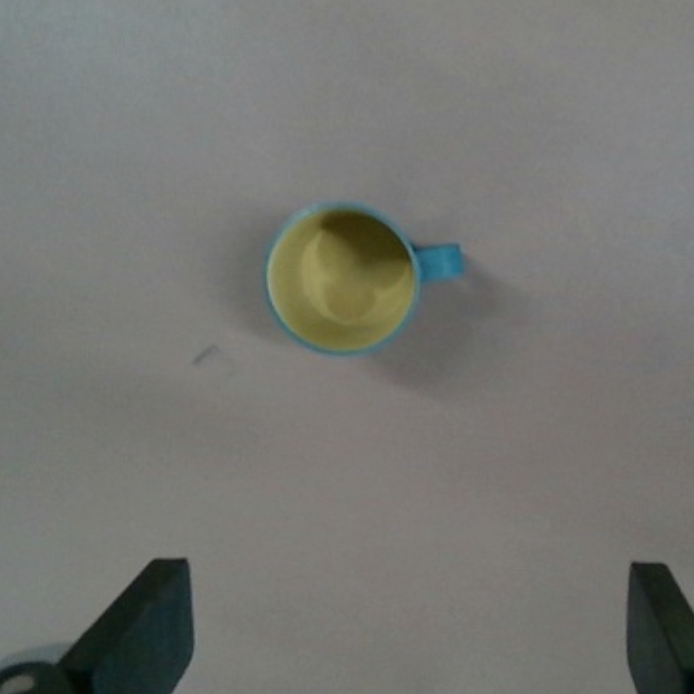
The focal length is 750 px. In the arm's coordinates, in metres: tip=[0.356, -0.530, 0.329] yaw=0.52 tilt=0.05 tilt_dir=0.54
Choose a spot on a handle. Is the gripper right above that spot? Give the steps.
Handle: pixel (439, 263)
Spot straight below the gripper: (416, 374)
Error right in the picture ≈ 0.015 m
Error up in the picture ≈ 0.074 m
Picture right, in the arm's axes = (cos(yaw), sin(yaw)) = (cos(0.52), sin(0.52)) = (0.868, 0.497)
Picture up, in the arm's axes = (-sin(yaw), cos(yaw)) = (-0.497, 0.868)
Move = error right · picture right + error up · picture up = 0.015 · (0.868, 0.497) + 0.074 · (-0.497, 0.868) = (-0.024, 0.072) m
New position = tip + move = (0.356, -0.530) + (-0.024, 0.072) = (0.332, -0.458) m
Distance to move = √((-0.024)² + 0.072²) = 0.076 m
Lined up (within 0.02 m)? 0.076 ≥ 0.02, so no
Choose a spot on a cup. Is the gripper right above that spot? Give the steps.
Cup: pixel (346, 277)
Spot straight below the gripper: (416, 374)
Error right in the picture ≈ -0.045 m
Error up in the picture ≈ 0.067 m
Picture right, in the arm's axes = (cos(yaw), sin(yaw)) = (cos(0.52), sin(0.52)) = (0.868, 0.497)
Picture up, in the arm's axes = (-sin(yaw), cos(yaw)) = (-0.497, 0.868)
Move = error right · picture right + error up · picture up = -0.045 · (0.868, 0.497) + 0.067 · (-0.497, 0.868) = (-0.072, 0.036) m
New position = tip + move = (0.356, -0.530) + (-0.072, 0.036) = (0.284, -0.494) m
Distance to move = √((-0.072)² + 0.036²) = 0.080 m
Lined up (within 0.02 m)? 0.080 ≥ 0.02, so no
